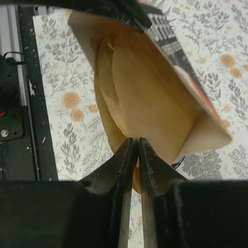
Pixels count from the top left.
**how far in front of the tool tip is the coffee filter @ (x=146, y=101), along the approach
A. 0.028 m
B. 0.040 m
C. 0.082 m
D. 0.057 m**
B. 0.040 m

